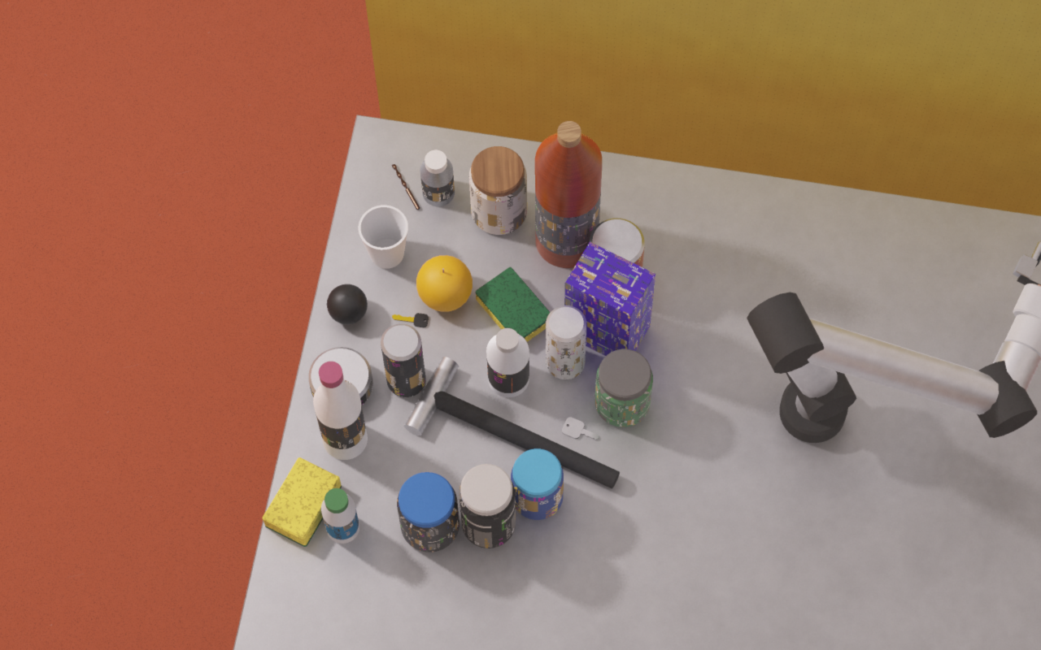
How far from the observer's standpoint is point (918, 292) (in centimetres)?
312.1

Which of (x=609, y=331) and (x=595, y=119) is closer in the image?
(x=609, y=331)

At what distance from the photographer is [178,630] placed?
11.967ft

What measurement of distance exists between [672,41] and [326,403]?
2.441ft

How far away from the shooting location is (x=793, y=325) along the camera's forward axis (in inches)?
106.29

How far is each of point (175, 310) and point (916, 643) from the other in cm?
152.3

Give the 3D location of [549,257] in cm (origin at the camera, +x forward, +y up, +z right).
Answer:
(312.7, 9.4, 4.0)

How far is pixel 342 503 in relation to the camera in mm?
2886

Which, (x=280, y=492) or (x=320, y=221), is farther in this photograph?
(x=320, y=221)

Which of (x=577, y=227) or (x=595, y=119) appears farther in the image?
(x=595, y=119)

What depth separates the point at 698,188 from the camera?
3.191 metres

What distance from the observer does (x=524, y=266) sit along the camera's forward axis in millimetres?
3143

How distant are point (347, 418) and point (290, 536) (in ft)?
0.617

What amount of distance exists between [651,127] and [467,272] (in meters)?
0.492

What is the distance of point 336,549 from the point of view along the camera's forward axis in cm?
297.8

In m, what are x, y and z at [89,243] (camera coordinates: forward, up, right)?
(3.932, 0.142, -0.746)

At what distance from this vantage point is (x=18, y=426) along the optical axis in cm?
379.4
